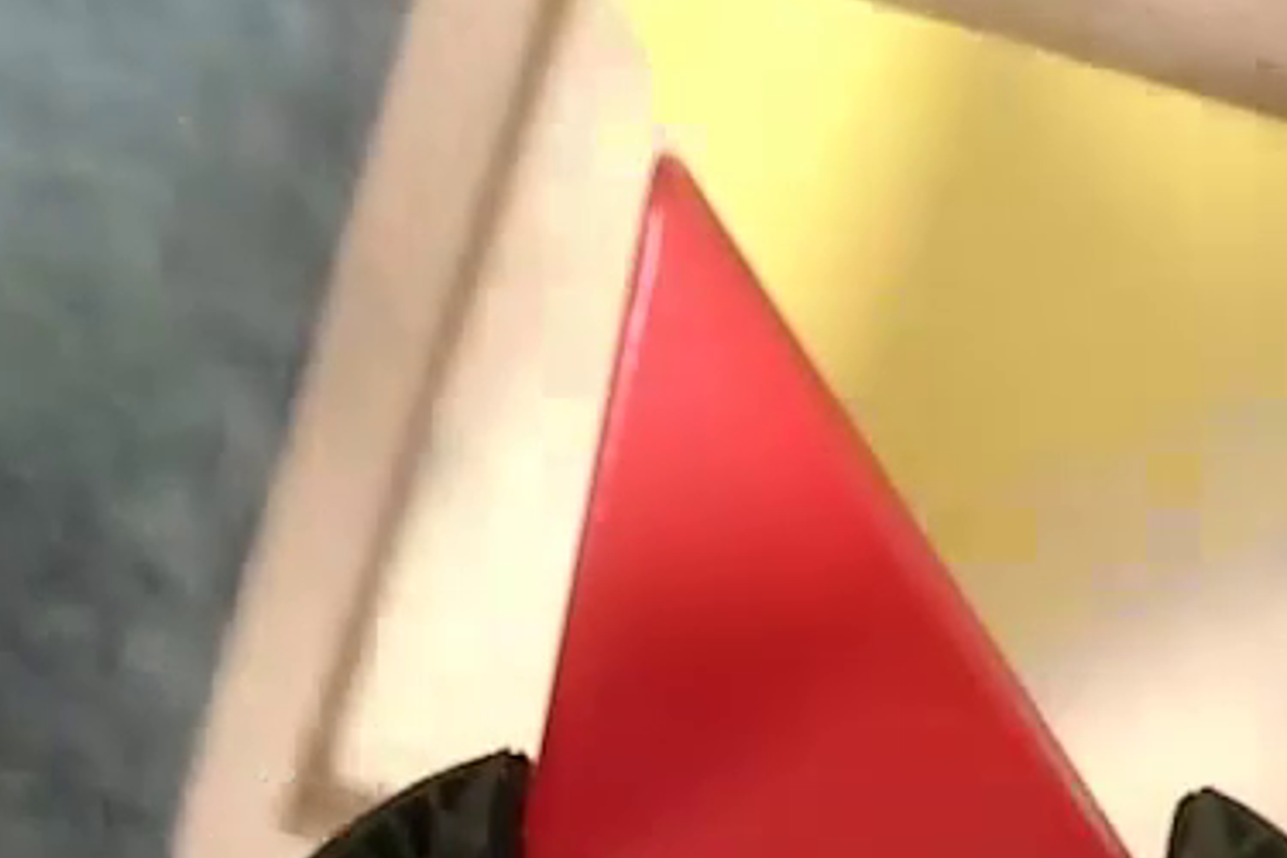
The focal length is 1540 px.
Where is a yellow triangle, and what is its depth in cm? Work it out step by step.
Position in the image: (1062, 272)
Edge pixels: (983, 571), (1126, 76)
Size in pixels = sqrt((1126 - 983)**2 + (571 - 76)**2) = 515 px
Physical size ~ 4.7 cm
Distance from the camera = focal length * physical size / size in pixels = 1540 * 4.7 / 515 = 14.1 cm
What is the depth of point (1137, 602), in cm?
15.1
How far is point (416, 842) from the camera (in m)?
0.116
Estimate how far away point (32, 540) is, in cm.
15.7
